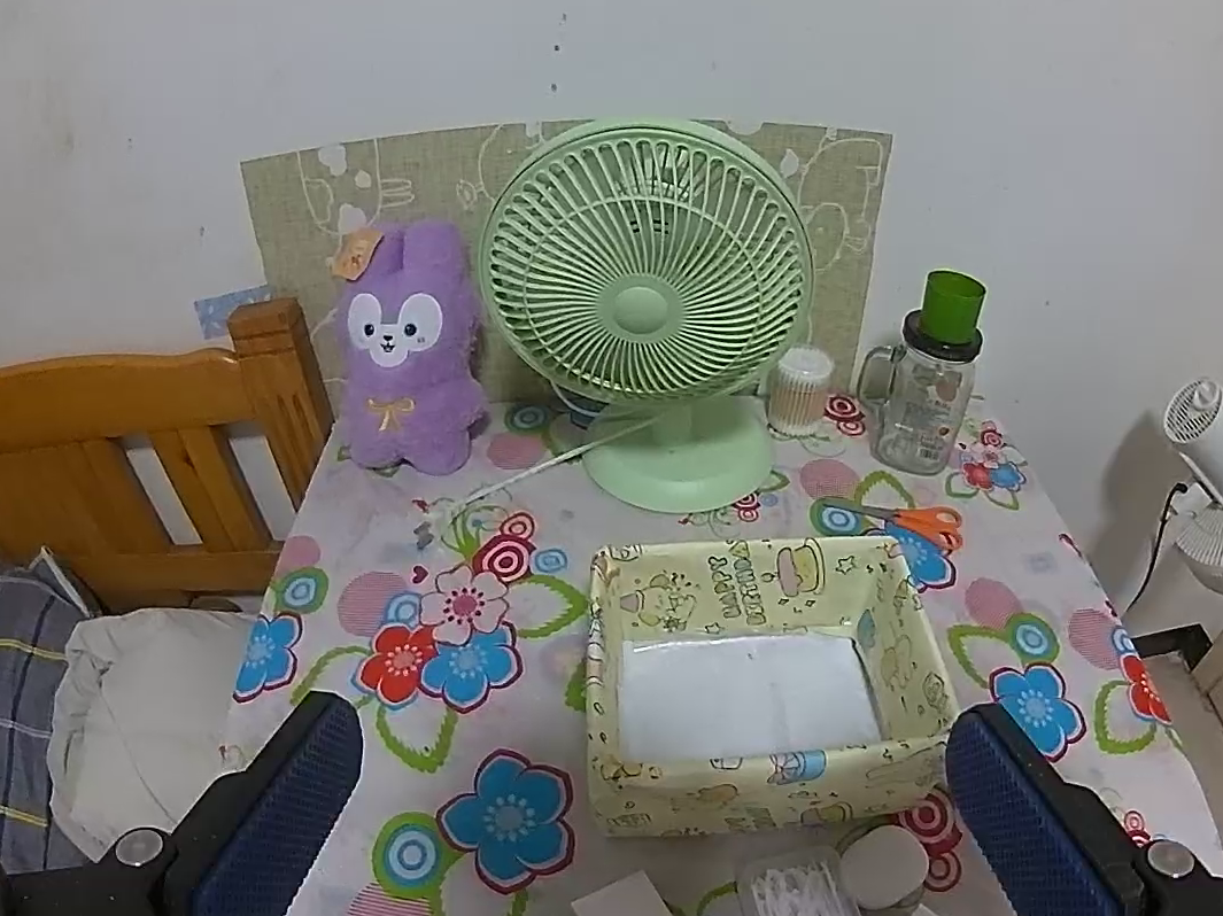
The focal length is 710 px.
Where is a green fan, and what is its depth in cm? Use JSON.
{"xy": [643, 265], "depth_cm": 41.0}
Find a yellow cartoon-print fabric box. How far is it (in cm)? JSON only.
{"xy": [752, 587], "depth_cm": 46.1}
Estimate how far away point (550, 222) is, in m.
0.40
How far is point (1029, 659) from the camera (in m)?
0.49
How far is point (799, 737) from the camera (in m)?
0.44
